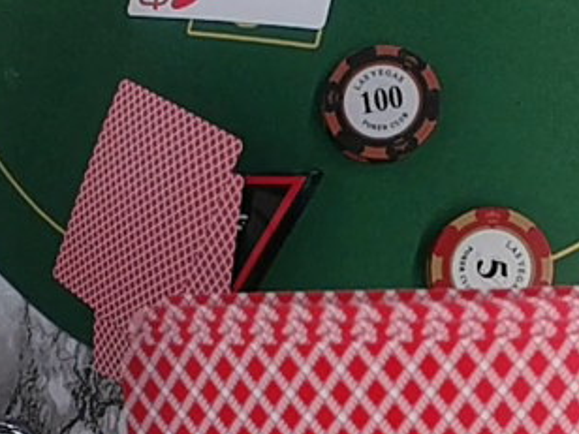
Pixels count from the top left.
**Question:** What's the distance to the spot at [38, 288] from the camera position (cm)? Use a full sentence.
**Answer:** The distance from the camera to the spot at [38, 288] is 26.2cm.

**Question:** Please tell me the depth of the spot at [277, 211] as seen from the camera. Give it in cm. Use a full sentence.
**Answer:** By my estimate, the spot at [277, 211] is 21.9cm from the camera.

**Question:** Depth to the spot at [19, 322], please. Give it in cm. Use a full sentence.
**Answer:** Along the camera's viewing axis, the spot at [19, 322] is 26.7cm out.

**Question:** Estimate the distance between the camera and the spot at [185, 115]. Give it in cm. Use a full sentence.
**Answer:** The spot at [185, 115] sits 22.7cm from the camera.

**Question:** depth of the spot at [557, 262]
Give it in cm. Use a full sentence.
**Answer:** The spot at [557, 262] lies at roughly 19.8cm from the camera.

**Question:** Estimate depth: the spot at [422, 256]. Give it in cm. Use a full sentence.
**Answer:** The spot at [422, 256] lies at roughly 21.3cm from the camera.

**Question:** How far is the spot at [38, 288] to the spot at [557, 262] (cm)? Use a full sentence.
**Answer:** The straight-line distance between the spot at [38, 288] and the spot at [557, 262] is 21.0cm.

